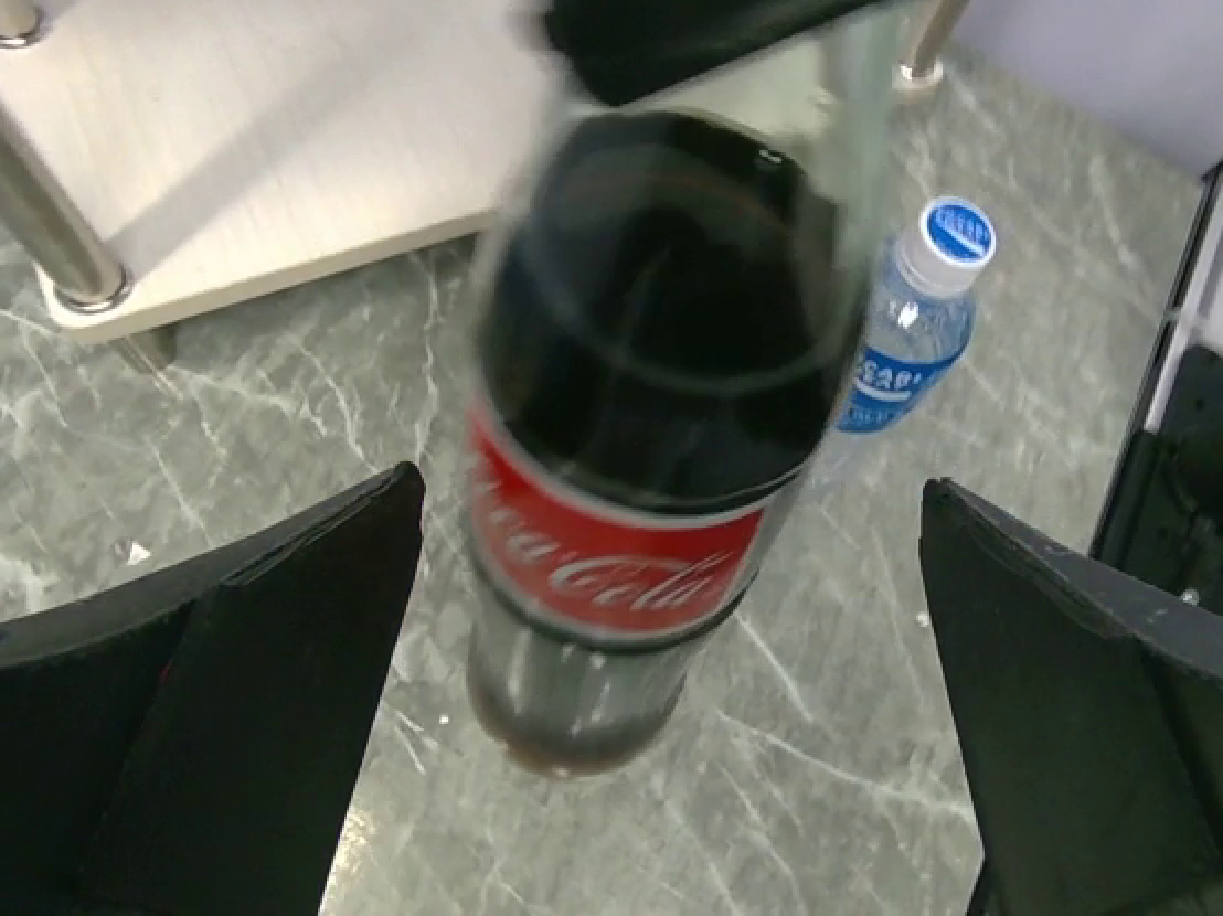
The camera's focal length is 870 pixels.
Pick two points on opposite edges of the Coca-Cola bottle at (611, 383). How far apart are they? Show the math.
Actual span ≈ 5.4 cm
Opposite edges: (477, 375), (837, 397)
Apparent span = √((837 − 477)² + (397 − 375)²) = 361 px
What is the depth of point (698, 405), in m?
0.117
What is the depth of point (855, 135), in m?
0.106
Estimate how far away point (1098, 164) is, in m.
0.640
